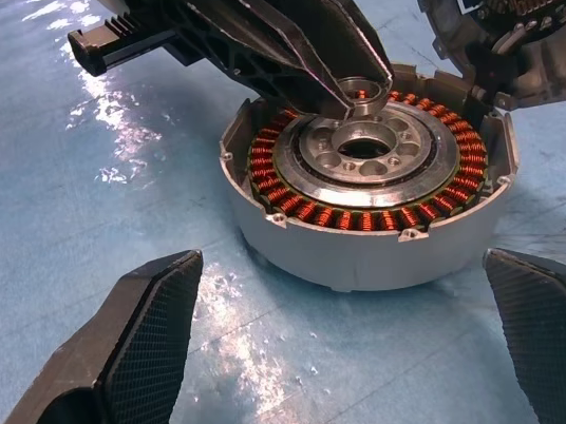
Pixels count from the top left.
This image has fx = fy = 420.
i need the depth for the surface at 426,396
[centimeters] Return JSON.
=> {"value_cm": 10.8}
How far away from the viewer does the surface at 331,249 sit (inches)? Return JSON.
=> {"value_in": 4.4}
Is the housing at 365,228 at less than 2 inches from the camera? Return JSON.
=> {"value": false}
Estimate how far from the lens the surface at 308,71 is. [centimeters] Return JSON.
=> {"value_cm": 12.4}
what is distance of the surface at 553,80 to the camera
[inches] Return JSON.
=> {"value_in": 4.4}
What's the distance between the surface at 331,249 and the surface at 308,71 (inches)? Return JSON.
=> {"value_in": 2.1}
